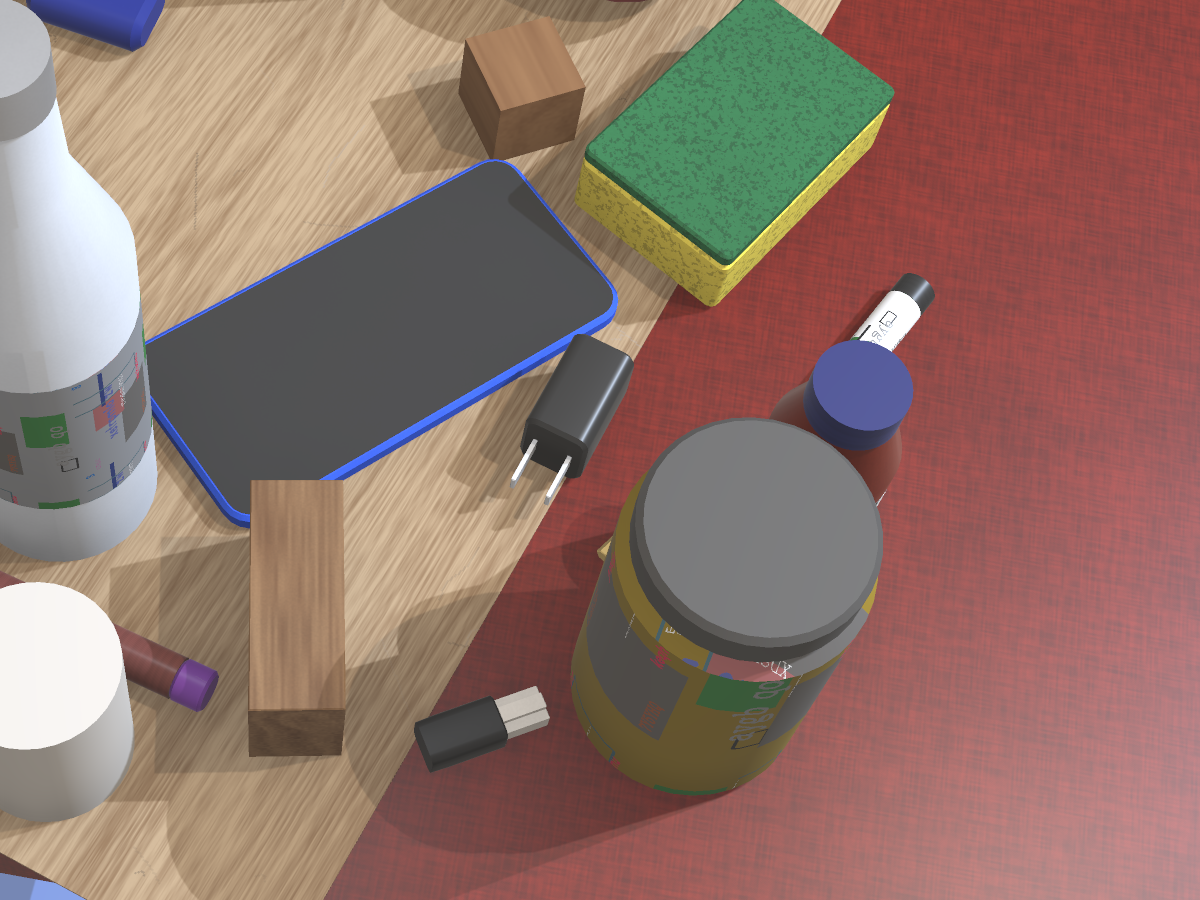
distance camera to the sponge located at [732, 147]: 30 inches
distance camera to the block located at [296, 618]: 26 inches
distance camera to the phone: 29 inches
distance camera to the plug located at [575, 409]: 29 inches
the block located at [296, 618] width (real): 1 inch
